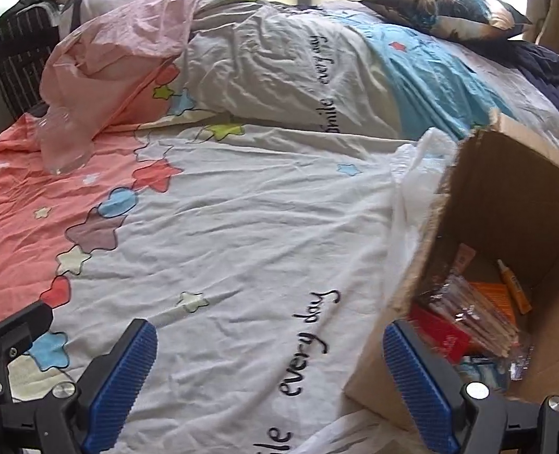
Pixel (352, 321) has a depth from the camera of 30 cm.
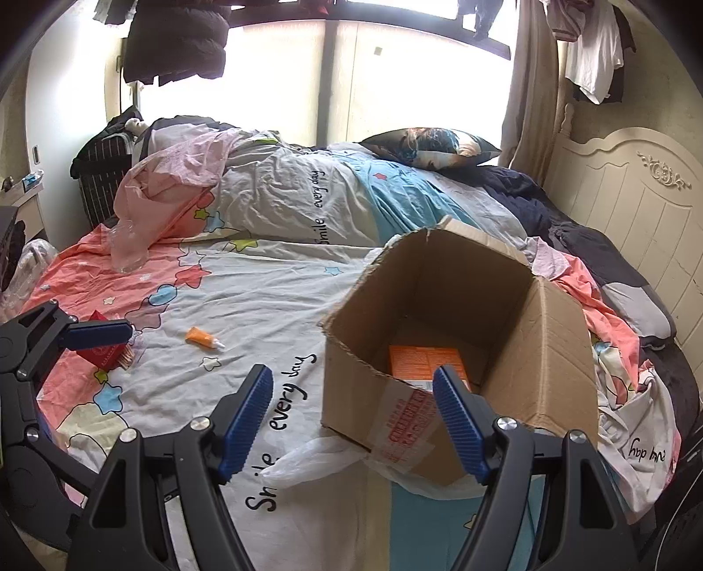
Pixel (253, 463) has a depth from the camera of 24 cm.
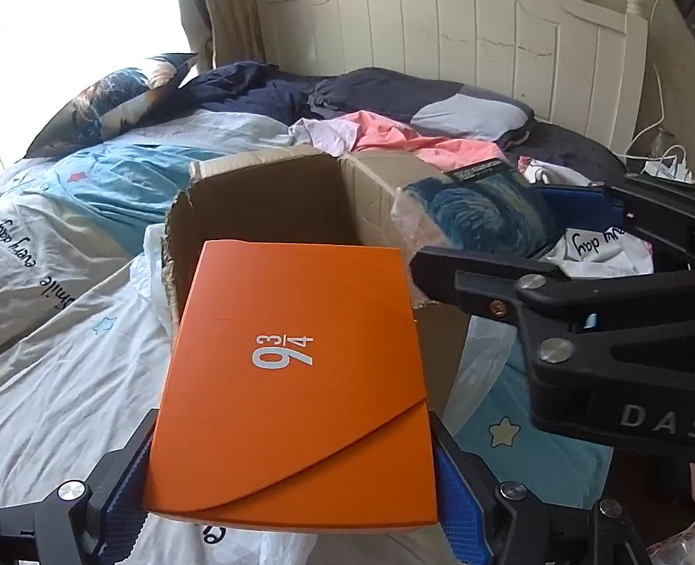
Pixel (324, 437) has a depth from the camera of 9 cm.
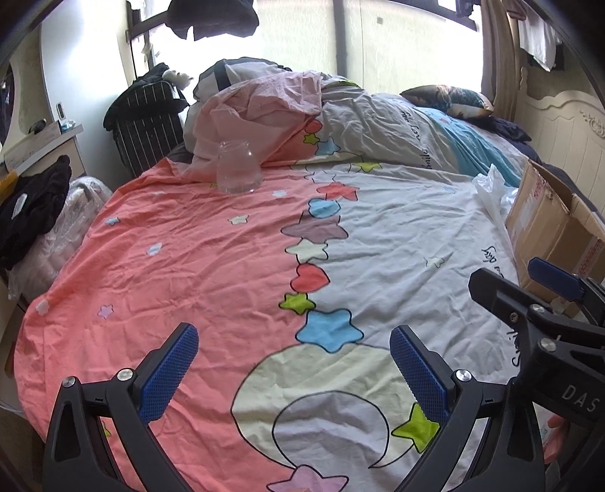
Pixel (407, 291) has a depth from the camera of 26 cm.
